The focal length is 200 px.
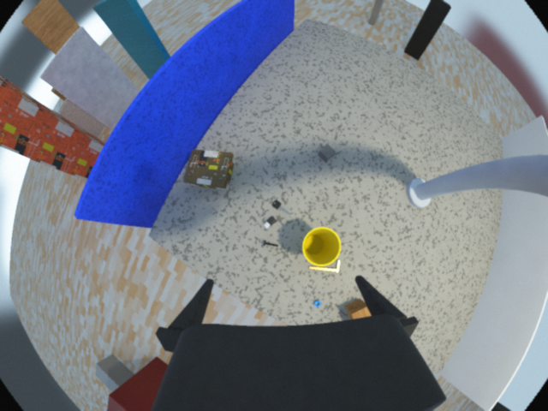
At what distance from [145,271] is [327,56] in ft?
5.34

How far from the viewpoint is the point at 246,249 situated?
513mm

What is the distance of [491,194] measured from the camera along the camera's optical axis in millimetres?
485

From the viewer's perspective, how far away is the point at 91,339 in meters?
1.08

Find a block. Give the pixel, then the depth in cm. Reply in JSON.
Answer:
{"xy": [357, 309], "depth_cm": 41.8}

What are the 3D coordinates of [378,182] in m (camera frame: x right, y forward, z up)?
(0.300, 0.521, 0.065)

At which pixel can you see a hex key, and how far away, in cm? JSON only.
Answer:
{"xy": [327, 269], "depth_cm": 48.6}

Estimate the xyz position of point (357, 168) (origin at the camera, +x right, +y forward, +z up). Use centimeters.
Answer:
(23.6, 53.1, 10.5)

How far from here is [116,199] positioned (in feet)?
1.42

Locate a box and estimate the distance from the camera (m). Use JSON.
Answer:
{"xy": [210, 169], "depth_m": 0.510}

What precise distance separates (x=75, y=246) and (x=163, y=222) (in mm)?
1761

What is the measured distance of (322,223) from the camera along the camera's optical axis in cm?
51.3

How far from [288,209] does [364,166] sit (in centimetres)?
25.1

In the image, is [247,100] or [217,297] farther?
[217,297]

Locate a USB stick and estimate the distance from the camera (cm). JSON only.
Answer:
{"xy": [270, 222], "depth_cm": 51.1}

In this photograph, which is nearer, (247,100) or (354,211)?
(354,211)

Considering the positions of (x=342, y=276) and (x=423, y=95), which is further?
(x=423, y=95)

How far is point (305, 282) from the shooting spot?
1.610 feet

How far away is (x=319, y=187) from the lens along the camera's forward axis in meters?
0.53

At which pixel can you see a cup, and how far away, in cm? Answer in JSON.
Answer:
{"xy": [321, 247], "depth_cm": 49.9}

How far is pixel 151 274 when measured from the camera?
3.831 feet

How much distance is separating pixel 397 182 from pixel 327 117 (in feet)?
0.95
